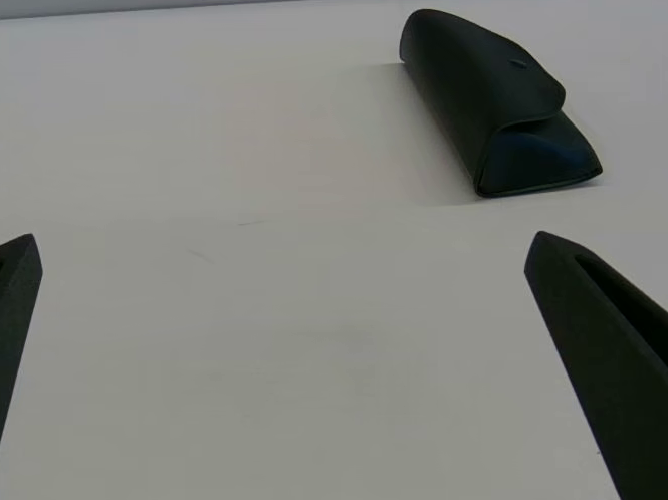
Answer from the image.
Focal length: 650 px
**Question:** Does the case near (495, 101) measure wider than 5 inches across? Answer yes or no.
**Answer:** No

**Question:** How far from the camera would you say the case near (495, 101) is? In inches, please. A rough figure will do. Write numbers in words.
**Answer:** Thirteen inches

